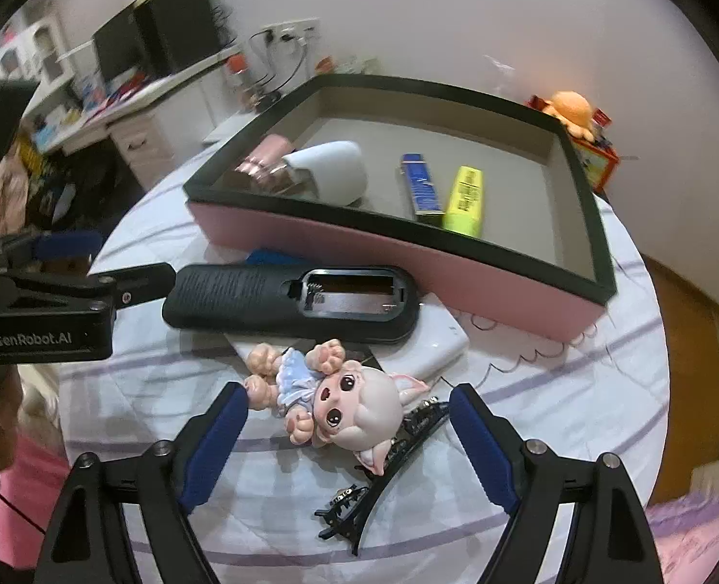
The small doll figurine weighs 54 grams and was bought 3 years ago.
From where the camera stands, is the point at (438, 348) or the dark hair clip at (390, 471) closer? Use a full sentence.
Of the point at (438, 348) and the dark hair clip at (390, 471), the lower depth value goes to the dark hair clip.
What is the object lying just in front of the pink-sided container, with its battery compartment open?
It is a black remote control.
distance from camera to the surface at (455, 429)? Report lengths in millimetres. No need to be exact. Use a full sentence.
The distance from the camera to the surface at (455, 429) is 103 millimeters.
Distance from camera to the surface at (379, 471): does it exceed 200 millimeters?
no
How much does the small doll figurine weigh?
The small doll figurine weighs 54 grams.
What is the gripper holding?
Nothing, its jaws are open
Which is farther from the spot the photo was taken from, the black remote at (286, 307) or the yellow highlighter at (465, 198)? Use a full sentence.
Measured from the camera, the farther of the black remote at (286, 307) and the yellow highlighter at (465, 198) is the yellow highlighter.
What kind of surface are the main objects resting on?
They are on a table covered with a white cloth that has darker stripes.
